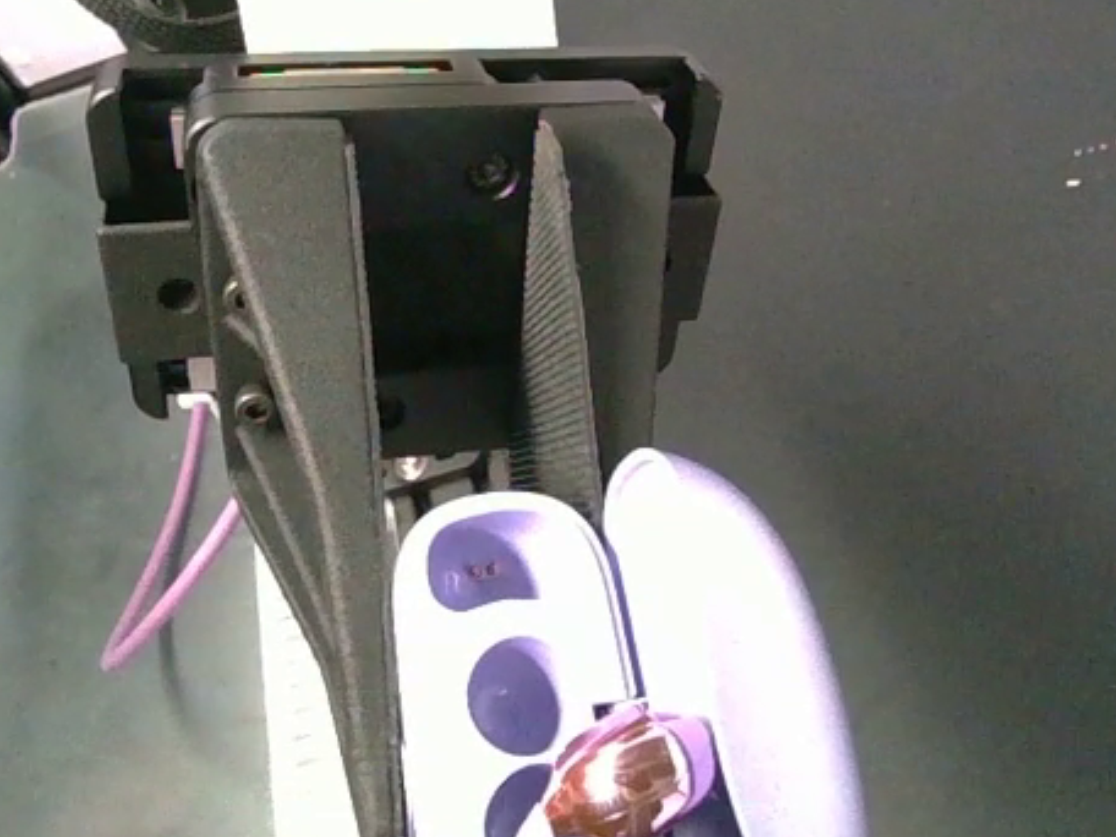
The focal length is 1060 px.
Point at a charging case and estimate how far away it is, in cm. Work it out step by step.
Location: (559, 622)
Endpoints: (403, 698), (830, 668)
Apparent size = √((830 - 403)² + (698 - 668)²) = 428 px
Real size ≈ 4.9 cm
Distance = focal length × real size / apparent size = 1060 × 4.9 / 428 = 12.1 cm
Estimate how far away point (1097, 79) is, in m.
0.557
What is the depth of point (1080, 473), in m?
0.442
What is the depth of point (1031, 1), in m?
0.600
